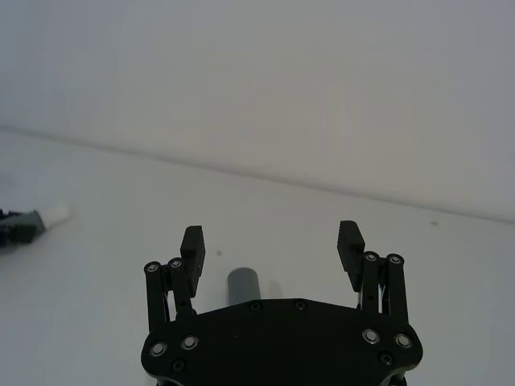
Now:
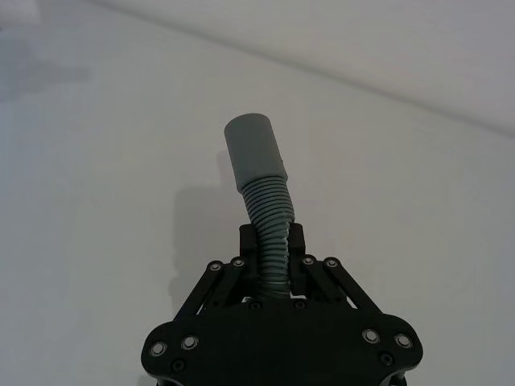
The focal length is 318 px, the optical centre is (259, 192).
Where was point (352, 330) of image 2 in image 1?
on the gripper
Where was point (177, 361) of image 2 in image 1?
on the gripper
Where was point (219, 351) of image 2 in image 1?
on the gripper
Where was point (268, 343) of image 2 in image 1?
on the gripper
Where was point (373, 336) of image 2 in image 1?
on the gripper
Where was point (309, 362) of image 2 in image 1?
on the gripper
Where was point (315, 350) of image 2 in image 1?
on the gripper
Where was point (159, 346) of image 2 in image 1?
on the gripper
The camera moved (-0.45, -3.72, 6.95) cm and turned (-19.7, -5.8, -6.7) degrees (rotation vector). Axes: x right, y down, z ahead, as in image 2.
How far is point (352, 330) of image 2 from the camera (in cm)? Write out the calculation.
In image 1: it moves with the camera, so can't triangulate
Estimated depth ≈ 10.3 cm
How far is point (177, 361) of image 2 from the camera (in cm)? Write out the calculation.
In image 1: it moves with the camera, so can't triangulate
Estimated depth ≈ 9.5 cm
